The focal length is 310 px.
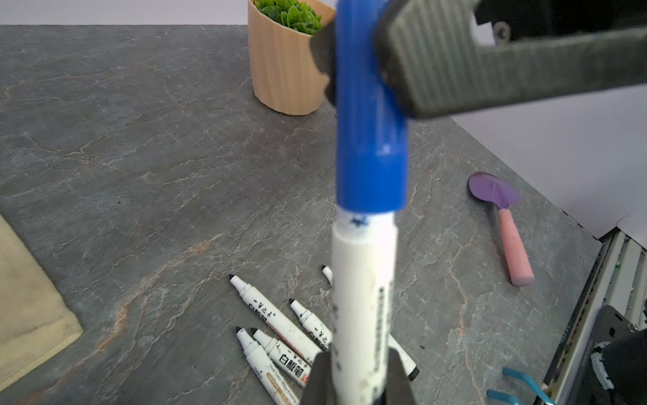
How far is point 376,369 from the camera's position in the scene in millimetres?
65

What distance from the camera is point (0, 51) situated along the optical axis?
0.40m

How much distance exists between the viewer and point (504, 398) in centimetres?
26.1

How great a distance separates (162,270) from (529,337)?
37.8cm

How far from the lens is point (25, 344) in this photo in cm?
22.1

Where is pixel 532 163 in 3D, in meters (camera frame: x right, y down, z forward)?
(0.414, -0.073, 0.571)

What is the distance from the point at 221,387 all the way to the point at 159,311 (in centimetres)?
7.5

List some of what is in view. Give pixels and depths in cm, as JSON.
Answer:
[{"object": "blue pen cap", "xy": [370, 116], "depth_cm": 4.9}]

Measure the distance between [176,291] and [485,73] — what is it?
0.927 ft

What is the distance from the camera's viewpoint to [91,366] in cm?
22.8

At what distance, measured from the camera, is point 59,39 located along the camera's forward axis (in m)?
0.44

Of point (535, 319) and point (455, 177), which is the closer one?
point (535, 319)

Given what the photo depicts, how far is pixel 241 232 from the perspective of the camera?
0.32m

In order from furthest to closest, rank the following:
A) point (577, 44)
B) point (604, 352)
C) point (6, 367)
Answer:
point (604, 352), point (6, 367), point (577, 44)

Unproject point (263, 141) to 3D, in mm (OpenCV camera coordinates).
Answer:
(-77, -76, 415)

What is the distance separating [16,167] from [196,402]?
26.5 cm

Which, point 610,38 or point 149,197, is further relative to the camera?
point 149,197

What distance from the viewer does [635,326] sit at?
353 mm
